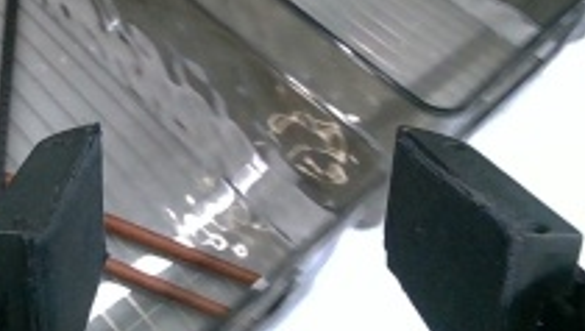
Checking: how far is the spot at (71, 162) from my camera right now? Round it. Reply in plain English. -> The estimated depth of the spot at (71, 162) from the camera is 9 centimetres.
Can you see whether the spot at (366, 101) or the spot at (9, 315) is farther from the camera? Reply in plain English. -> Of the two, the spot at (366, 101) and the spot at (9, 315), the farther is the spot at (366, 101).
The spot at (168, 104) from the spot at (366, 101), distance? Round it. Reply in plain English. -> Taking depth into account, the spot at (168, 104) and the spot at (366, 101) are 9 centimetres apart.
